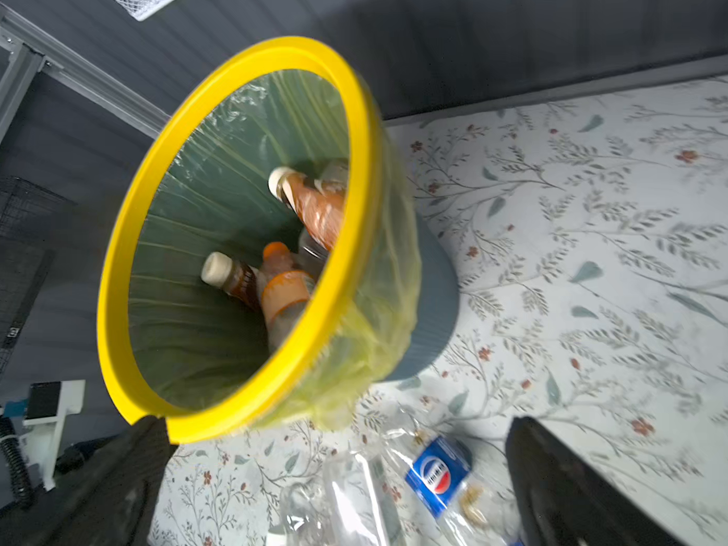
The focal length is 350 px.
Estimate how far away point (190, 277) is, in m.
0.36
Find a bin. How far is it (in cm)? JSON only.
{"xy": [284, 107], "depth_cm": 31.9}
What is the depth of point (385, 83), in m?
0.53
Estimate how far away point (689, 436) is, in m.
0.29
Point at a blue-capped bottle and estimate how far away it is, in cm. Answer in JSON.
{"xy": [476, 514], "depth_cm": 35.4}
